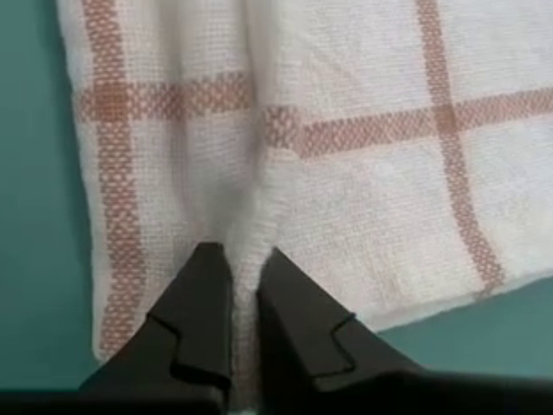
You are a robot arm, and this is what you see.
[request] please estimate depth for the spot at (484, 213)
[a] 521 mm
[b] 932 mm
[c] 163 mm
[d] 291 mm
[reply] [c]
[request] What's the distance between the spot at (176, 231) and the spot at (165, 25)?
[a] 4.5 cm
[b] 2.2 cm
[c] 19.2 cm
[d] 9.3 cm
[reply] [a]
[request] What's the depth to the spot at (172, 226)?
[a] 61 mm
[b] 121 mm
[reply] [b]
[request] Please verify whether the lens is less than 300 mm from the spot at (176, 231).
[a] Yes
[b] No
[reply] [a]
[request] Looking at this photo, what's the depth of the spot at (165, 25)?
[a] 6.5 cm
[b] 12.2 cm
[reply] [b]
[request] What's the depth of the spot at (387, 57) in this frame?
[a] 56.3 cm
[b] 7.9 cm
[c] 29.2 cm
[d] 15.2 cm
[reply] [d]
